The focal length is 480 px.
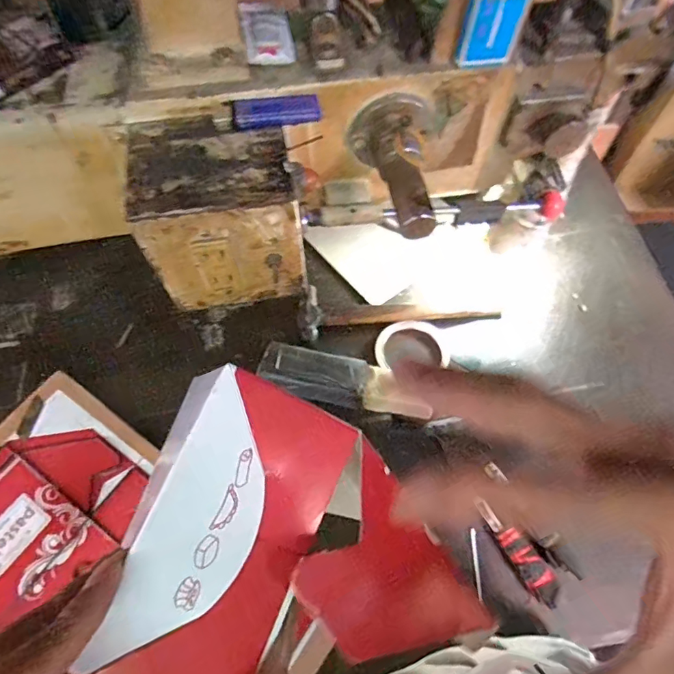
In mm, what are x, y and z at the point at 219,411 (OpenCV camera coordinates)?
(-46, 29, 189)

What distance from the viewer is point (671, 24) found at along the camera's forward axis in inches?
53.13

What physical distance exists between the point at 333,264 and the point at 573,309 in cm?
34.0

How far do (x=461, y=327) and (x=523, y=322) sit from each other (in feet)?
0.282

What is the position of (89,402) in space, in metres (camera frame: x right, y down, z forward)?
(-0.302, 0.080, 0.588)

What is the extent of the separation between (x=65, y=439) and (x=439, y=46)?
0.554 m

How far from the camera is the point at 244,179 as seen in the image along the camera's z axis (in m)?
0.351

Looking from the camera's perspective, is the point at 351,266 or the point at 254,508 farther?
the point at 351,266

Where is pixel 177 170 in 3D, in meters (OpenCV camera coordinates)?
(-0.117, -0.122, 0.352)

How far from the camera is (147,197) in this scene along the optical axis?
34.1cm

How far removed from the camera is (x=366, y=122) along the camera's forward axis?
408 millimetres

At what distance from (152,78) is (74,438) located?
0.402 meters

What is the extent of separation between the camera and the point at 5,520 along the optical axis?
1.697 ft

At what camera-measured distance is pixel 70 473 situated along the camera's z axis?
0.539 m

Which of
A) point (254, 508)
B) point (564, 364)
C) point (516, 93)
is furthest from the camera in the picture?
point (564, 364)

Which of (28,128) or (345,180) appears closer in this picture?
(28,128)

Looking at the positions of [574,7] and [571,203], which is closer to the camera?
[574,7]

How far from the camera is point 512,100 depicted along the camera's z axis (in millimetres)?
418

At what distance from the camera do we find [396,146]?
1.267 feet

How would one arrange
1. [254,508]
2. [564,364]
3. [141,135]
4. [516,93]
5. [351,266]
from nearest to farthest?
[254,508] < [141,135] < [516,93] < [564,364] < [351,266]

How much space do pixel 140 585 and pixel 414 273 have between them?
57.3 centimetres

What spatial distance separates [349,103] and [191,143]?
0.133m

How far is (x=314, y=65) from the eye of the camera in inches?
15.09
